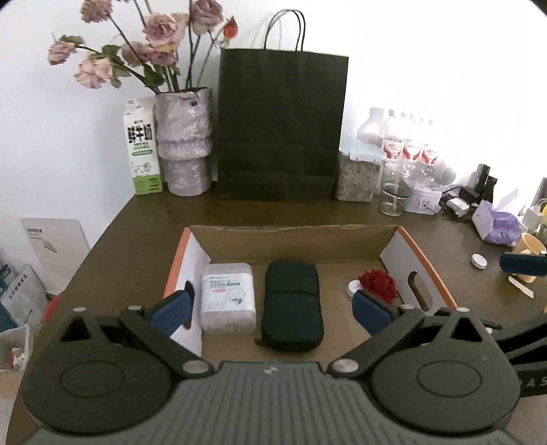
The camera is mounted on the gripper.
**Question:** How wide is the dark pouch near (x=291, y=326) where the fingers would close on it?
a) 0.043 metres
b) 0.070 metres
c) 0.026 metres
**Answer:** b

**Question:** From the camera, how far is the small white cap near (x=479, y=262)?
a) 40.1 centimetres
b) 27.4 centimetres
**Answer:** a

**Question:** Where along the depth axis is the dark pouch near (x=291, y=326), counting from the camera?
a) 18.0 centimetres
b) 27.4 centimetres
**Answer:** b

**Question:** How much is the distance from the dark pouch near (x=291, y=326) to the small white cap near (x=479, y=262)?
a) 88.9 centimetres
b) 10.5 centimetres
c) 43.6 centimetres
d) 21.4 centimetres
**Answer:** c

